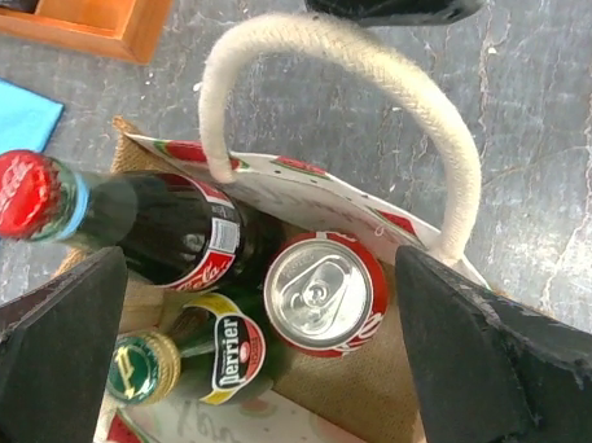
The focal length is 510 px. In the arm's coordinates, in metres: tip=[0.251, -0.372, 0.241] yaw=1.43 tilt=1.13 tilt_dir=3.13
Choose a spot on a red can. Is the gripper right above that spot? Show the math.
Red can: at (321, 293)
Where the gripper would land: (317, 278)
Offset right in the image ~ 0.002 m
Offset up in the image ~ -0.007 m
Image right, in the arm's axes = (cos(yaw), sin(yaw)) = (cos(1.43), sin(1.43)) = (0.140, 0.990)
Image up, in the arm's axes = (-sin(yaw), cos(yaw)) = (-0.990, 0.140)
Move = offset right * image right + offset up * image up = 0.002 * (0.140, 0.990) + (-0.007) * (-0.990, 0.140) = (0.007, 0.001) m
New position = tip + move = (0.251, -0.372) + (0.007, 0.001) = (0.258, -0.371) m
Length of the move = sqrt(0.007**2 + 0.001**2) = 0.007 m
Lined up (within 0.02 m)? 0.007 < 0.02, so yes
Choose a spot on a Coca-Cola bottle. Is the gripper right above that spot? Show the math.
Coca-Cola bottle: at (156, 223)
Where the gripper would land: (317, 278)
Offset right in the image ~ -0.053 m
Offset up in the image ~ 0.019 m
Image right, in the arm's axes = (cos(yaw), sin(yaw)) = (cos(1.43), sin(1.43)) = (0.140, 0.990)
Image up, in the arm's axes = (-sin(yaw), cos(yaw)) = (-0.990, 0.140)
Move = offset right * image right + offset up * image up = -0.053 * (0.140, 0.990) + 0.019 * (-0.990, 0.140) = (-0.026, -0.050) m
New position = tip + move = (0.251, -0.372) + (-0.026, -0.050) = (0.225, -0.422) m
Length of the move = sqrt((-0.026)**2 + (-0.050)**2) = 0.056 m
Lined up (within 0.02 m)? 0.056 >= 0.02, so no
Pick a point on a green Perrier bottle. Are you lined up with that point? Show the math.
Green Perrier bottle: at (194, 354)
Where the gripper would land: (317, 278)
Offset right in the image ~ -0.051 m
Offset up in the image ~ -0.033 m
Image right, in the arm's axes = (cos(yaw), sin(yaw)) = (cos(1.43), sin(1.43)) = (0.140, 0.990)
Image up, in the arm's axes = (-sin(yaw), cos(yaw)) = (-0.990, 0.140)
Move = offset right * image right + offset up * image up = -0.051 * (0.140, 0.990) + (-0.033) * (-0.990, 0.140) = (0.026, -0.055) m
New position = tip + move = (0.251, -0.372) + (0.026, -0.055) = (0.277, -0.427) m
Length of the move = sqrt(0.026**2 + (-0.055)**2) = 0.061 m
Lined up (within 0.02 m)? 0.061 >= 0.02, so no
